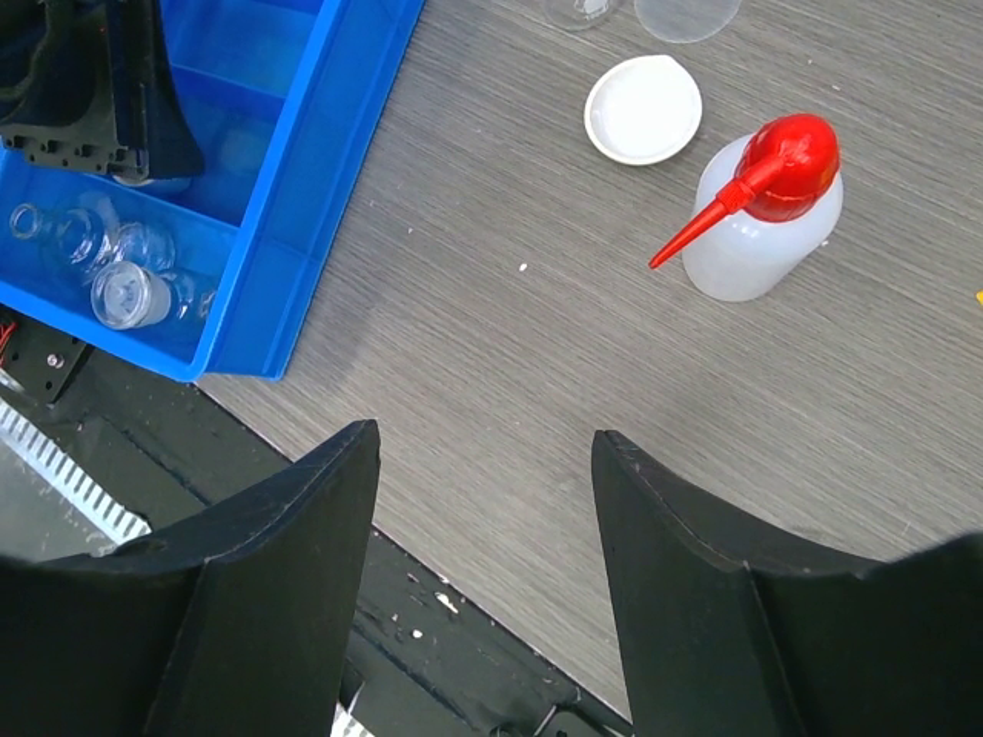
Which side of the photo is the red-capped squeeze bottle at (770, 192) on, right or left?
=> Right.
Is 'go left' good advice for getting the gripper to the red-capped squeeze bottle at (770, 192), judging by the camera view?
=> No.
